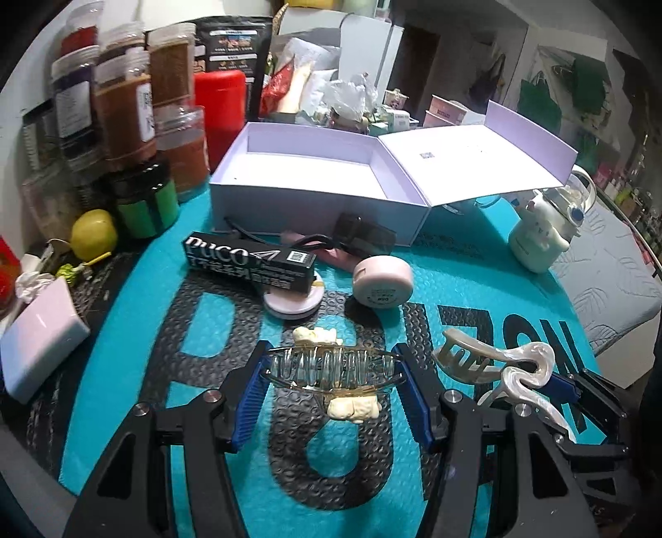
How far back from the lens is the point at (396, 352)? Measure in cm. 11.0 cm
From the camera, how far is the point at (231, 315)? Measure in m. 0.186 m
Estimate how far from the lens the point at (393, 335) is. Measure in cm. 20.2 cm
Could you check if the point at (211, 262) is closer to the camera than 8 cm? No
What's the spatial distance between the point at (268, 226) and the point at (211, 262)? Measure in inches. 2.9 in
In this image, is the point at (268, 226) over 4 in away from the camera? Yes
